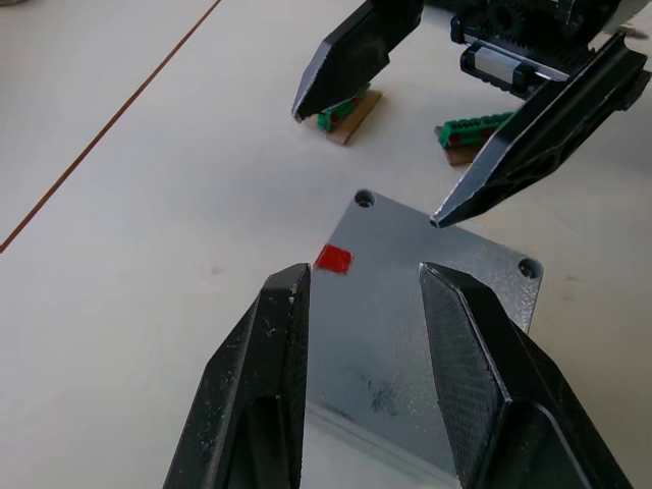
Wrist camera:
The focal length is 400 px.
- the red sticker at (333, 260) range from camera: 0.138 m
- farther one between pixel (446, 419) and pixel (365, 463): pixel (365, 463)
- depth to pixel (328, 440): 0.156 m
